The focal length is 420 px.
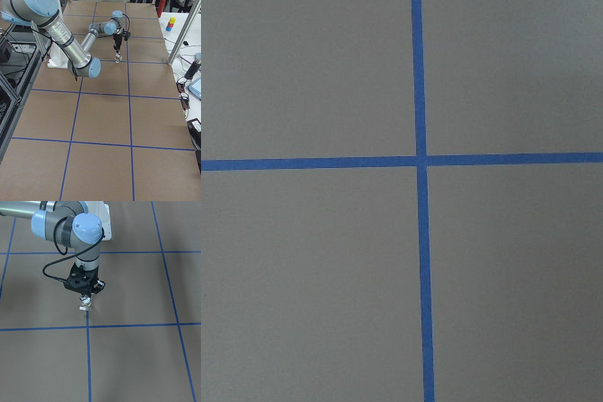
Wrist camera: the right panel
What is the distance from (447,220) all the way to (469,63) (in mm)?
156

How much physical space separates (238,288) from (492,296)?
23.9 centimetres

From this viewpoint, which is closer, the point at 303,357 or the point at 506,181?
the point at 303,357

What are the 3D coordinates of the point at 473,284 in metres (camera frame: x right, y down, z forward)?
(0.067, 0.080, 0.402)

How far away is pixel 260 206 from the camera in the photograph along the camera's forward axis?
389 mm

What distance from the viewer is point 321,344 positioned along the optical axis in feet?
1.267

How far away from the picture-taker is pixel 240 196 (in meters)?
0.388

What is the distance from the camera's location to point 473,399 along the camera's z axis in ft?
1.298

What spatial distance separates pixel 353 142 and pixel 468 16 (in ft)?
0.550

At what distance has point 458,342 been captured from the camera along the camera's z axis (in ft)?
1.304

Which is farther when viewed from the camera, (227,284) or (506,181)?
(506,181)

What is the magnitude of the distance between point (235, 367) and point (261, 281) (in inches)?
3.26

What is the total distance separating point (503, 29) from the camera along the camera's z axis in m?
0.420

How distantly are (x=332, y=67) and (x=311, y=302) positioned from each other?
0.740 feet

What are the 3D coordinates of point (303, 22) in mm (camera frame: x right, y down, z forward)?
(-95, -173, 404)

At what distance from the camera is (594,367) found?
0.407 m

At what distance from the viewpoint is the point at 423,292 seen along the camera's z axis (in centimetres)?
39.8

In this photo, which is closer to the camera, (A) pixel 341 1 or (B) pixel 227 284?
(B) pixel 227 284

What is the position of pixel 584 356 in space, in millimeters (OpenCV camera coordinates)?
(173, 148, 407)

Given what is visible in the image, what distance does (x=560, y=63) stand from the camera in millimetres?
423

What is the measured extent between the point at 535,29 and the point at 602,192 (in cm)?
17.3
